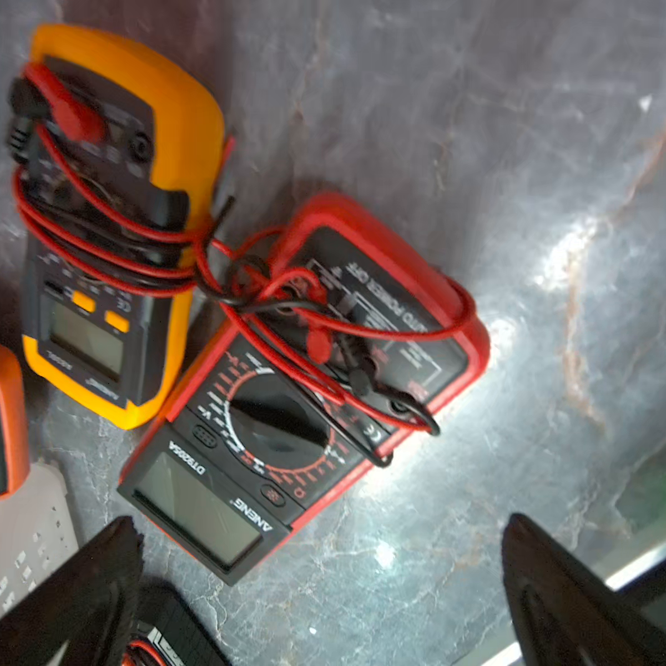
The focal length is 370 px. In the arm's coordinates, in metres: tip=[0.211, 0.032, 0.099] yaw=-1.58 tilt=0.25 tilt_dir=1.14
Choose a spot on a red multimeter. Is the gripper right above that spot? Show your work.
Red multimeter: at (296, 392)
Where the gripper would land: (351, 406)
Offset right in the picture ≈ -0.023 m
Offset up in the picture ≈ 0.004 m
Picture right, in the arm's axes = (cos(yaw), sin(yaw)) = (cos(-1.58), sin(-1.58)) = (-0.009, -1.000)
Picture up, in the arm's axes = (-sin(yaw), cos(yaw)) = (1.000, -0.009)
Move = offset right × picture right + offset up × picture up = -0.023 × (-0.009, -1.000) + 0.004 × (1.000, -0.009) = (0.004, 0.023) m
Target = tip + move = (0.211, 0.032) + (0.004, 0.023) = (0.215, 0.055) m
Distance to move = √(0.004² + 0.023²) = 0.023 m
Lined up (within 0.02 m)? 0.023 ≥ 0.02, so no
